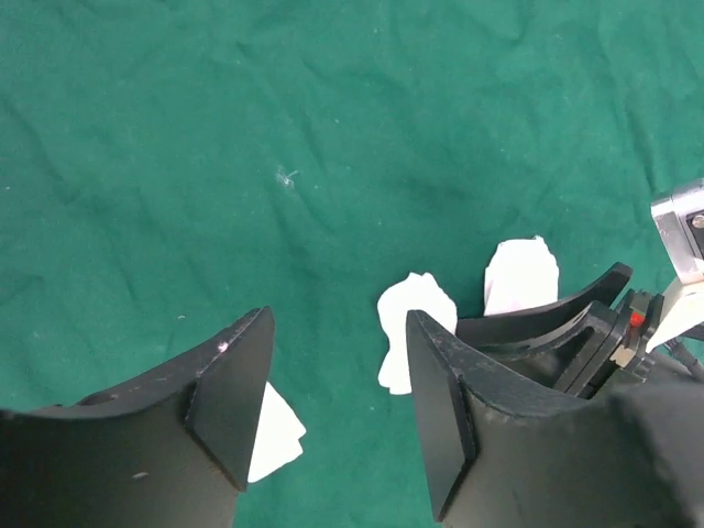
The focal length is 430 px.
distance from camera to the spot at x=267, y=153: 10 in.
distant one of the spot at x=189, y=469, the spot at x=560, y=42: The spot at x=560, y=42.
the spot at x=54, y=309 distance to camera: 9 in.
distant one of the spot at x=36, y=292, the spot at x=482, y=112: The spot at x=482, y=112.
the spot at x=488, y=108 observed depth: 11 in.
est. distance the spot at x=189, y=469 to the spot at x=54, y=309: 8 in.
